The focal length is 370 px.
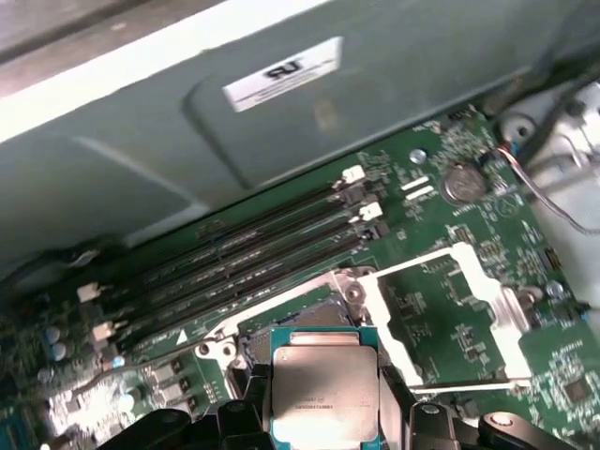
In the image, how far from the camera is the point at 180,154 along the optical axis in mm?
113

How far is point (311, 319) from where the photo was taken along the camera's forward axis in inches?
7.57

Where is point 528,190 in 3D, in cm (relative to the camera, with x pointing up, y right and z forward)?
(2.2, 13.1, 21.1)

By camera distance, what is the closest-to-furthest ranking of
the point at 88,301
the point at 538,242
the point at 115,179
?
the point at 115,179 → the point at 88,301 → the point at 538,242

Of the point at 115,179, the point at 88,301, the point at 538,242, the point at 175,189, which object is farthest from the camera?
the point at 538,242

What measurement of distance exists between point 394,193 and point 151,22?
165 mm

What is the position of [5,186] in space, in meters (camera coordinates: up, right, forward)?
(0.011, -0.072, 0.090)

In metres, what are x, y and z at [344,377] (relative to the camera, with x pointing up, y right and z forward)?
(-0.058, 0.017, 0.146)

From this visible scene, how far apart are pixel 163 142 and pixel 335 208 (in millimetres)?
110

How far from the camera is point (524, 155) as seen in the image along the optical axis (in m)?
0.211

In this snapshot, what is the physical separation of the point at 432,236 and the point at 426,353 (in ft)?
0.202

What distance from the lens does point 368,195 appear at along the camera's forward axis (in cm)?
19.8

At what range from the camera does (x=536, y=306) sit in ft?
0.641

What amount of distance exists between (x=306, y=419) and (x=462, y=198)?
0.435 ft

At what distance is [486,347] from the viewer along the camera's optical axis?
193 millimetres

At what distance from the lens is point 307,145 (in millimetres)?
163

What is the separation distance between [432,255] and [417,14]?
13.2 cm

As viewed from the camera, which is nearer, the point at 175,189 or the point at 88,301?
the point at 175,189

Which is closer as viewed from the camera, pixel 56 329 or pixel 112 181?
pixel 112 181

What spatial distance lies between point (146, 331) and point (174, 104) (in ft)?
0.477

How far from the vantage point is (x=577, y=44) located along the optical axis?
187mm

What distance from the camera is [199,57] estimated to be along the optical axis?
0.071 meters

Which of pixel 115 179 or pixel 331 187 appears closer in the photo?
pixel 115 179
